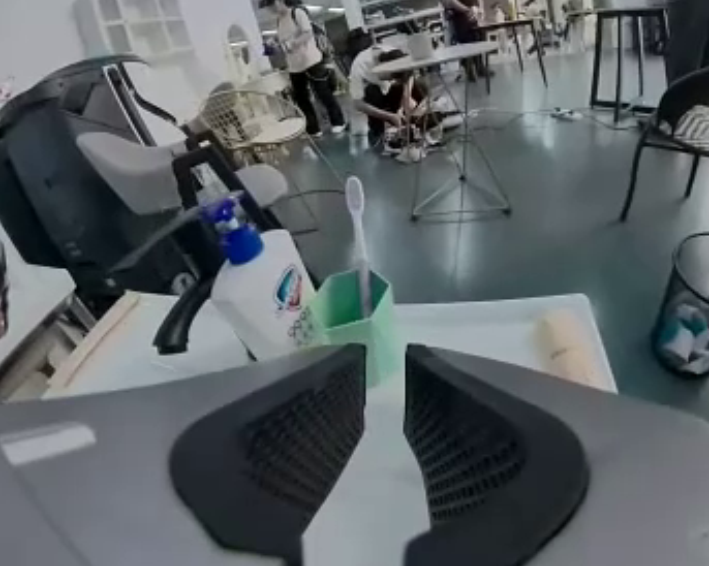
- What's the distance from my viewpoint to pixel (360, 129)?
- That's 2.436m.
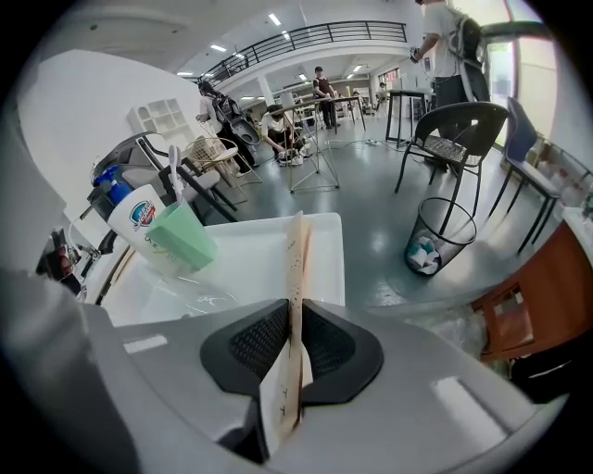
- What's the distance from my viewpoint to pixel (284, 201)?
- That's 1.165m.
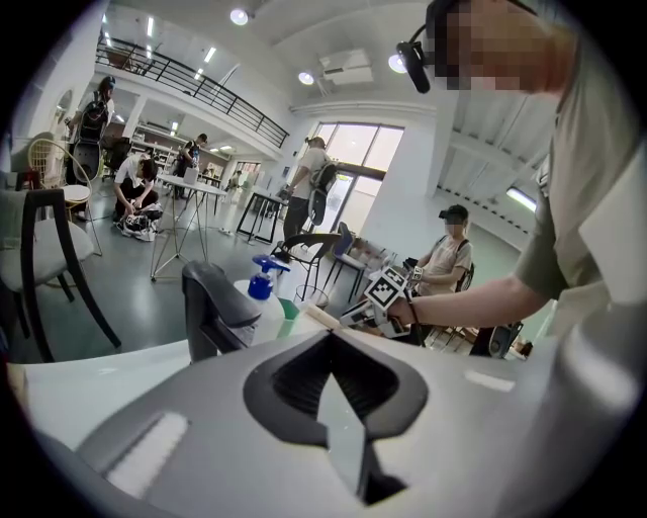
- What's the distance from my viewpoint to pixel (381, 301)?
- That's 0.328m.
